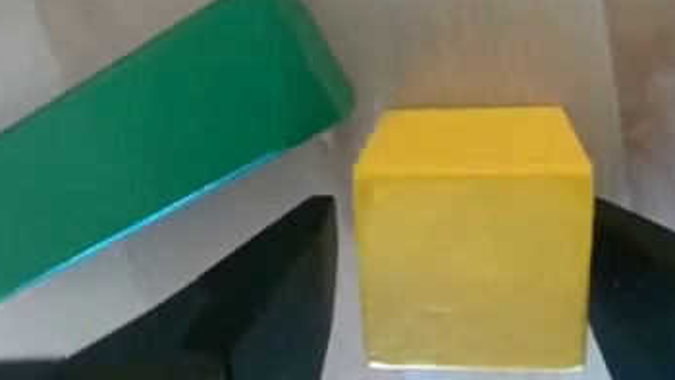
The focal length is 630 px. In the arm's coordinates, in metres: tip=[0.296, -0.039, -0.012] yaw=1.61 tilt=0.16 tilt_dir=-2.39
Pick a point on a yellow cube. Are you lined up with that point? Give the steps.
Yellow cube: at (473, 232)
Spot straight below the gripper: (463, 226)
Gap right in the picture ~ 0.001 m
Gap up in the picture ~ 0.011 m
Picture right, in the arm's axes = (cos(yaw), sin(yaw)) = (cos(1.61), sin(1.61)) = (-0.039, 0.999)
Picture up, in the arm's axes = (-sin(yaw), cos(yaw)) = (-0.999, -0.039)
Move = gap right * picture right + gap up * picture up = 0.001 * (-0.039, 0.999) + 0.011 * (-0.999, -0.039) = (-0.011, 0.001) m
Target = tip + move = (0.296, -0.039) + (-0.011, 0.001) = (0.285, -0.038) m
Length of the move = sqrt((-0.011)**2 + 0.001**2) = 0.011 m
Lined up (within 0.02 m)? 0.011 < 0.02, so yes
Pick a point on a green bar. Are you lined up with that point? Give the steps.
Green bar: at (126, 191)
Spot straight below the gripper: (463, 226)
Gap right in the picture ~ -0.054 m
Gap up in the picture ~ 0.009 m
Picture right, in the arm's axes = (cos(yaw), sin(yaw)) = (cos(1.61), sin(1.61)) = (-0.039, 0.999)
Picture up, in the arm's axes = (-sin(yaw), cos(yaw)) = (-0.999, -0.039)
Move = gap right * picture right + gap up * picture up = -0.054 * (-0.039, 0.999) + 0.009 * (-0.999, -0.039) = (-0.007, -0.054) m
Target = tip + move = (0.296, -0.039) + (-0.007, -0.054) = (0.289, -0.093) m
Length of the move = sqrt((-0.007)**2 + (-0.054)**2) = 0.054 m
Lined up (within 0.02 m)? 0.054 >= 0.02, so no
